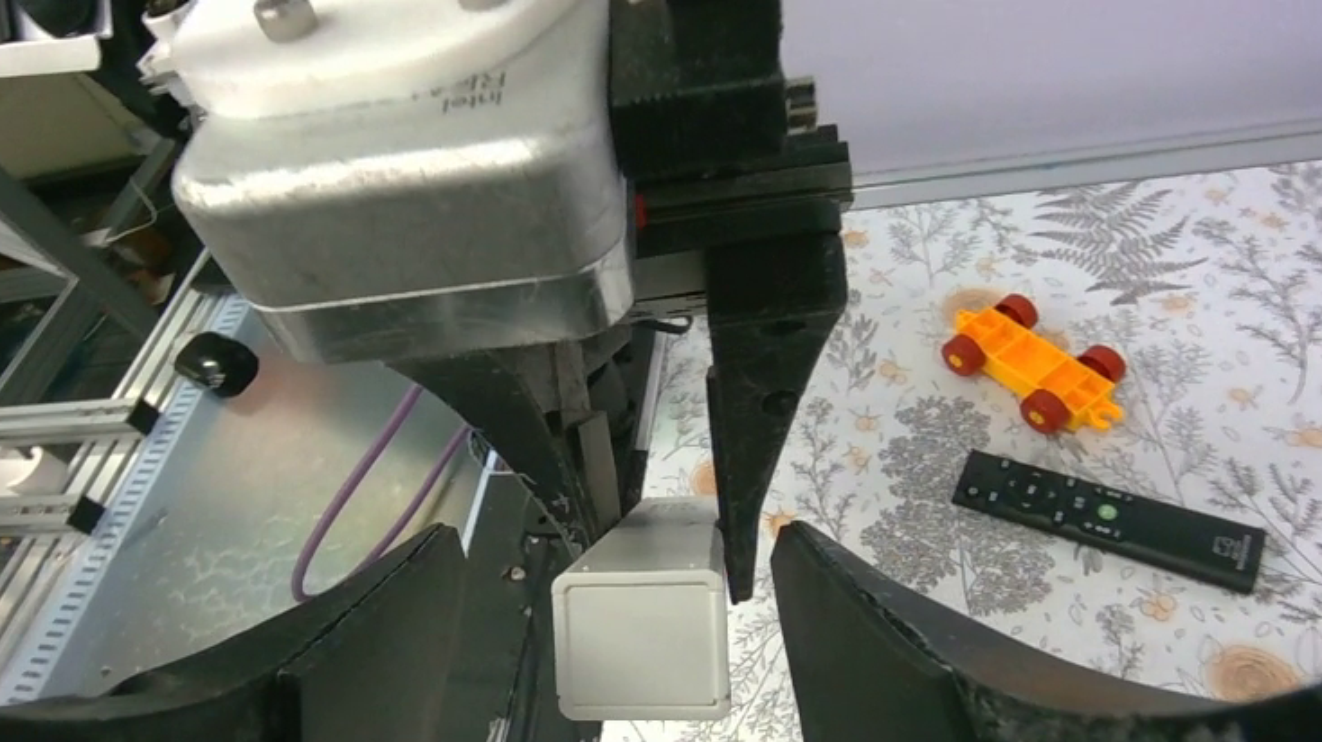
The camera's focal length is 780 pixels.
Prompt: Estimate depth: the black remote near (1195, 544). No need to be exact. Don't use digits.
Response: Forty-one centimetres

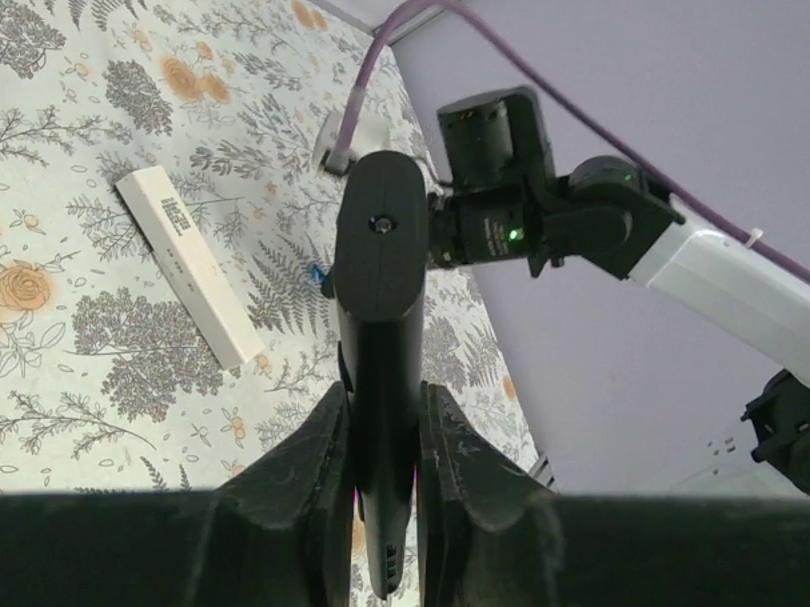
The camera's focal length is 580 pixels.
Prompt: Estimate depth: the white bar near (160, 214). No need to be exact. Don't use digits.
Response: Thirty-nine centimetres

